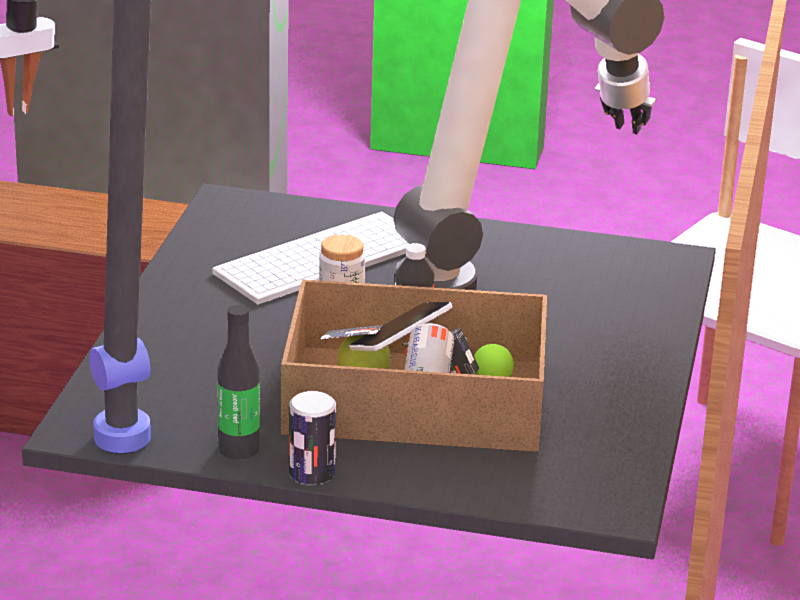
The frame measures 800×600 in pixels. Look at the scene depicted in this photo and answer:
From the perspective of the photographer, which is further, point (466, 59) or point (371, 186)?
point (371, 186)

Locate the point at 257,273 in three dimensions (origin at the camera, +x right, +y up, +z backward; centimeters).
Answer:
(-23.6, 4.4, -370.9)

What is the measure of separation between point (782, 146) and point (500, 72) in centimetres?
120.1

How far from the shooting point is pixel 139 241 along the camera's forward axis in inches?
121.31

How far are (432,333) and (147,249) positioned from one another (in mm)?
1320

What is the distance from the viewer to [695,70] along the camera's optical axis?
6568 millimetres

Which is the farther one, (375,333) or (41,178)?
(41,178)

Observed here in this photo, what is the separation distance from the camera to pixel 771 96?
3.443 m

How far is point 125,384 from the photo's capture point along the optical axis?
3209 mm

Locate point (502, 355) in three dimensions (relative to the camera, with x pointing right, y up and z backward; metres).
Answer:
(0.156, -0.084, -3.409)

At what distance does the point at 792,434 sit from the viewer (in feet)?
14.230

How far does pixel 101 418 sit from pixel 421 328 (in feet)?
1.601

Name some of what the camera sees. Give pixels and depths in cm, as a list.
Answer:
- keyboard (302,259): 375.2 cm
- bottle (238,390): 318.8 cm

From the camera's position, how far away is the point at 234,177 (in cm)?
493.6

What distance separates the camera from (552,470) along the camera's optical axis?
3.243 m

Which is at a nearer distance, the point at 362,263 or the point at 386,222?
the point at 362,263

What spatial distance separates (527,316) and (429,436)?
29.5 centimetres

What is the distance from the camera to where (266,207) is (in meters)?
3.954
